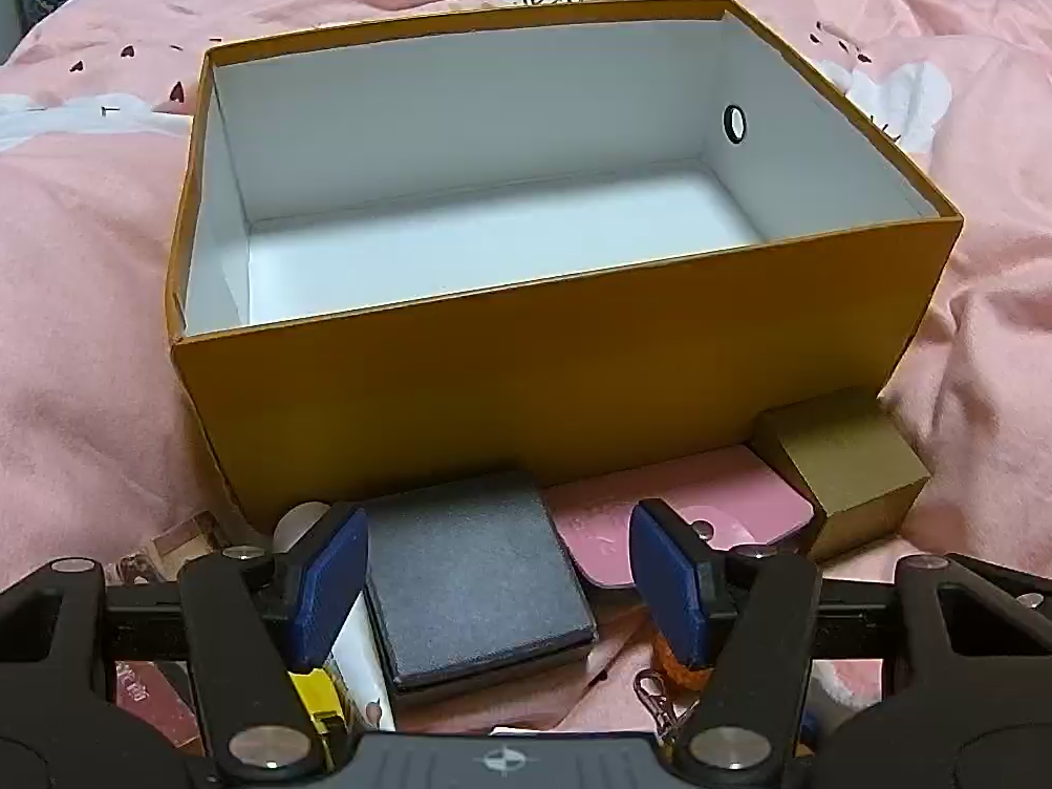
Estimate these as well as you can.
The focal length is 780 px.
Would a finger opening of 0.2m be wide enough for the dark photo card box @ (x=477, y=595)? Yep.
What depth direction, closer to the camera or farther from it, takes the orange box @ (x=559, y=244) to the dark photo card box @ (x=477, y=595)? Closer.
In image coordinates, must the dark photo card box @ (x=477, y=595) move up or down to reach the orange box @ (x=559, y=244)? Up.
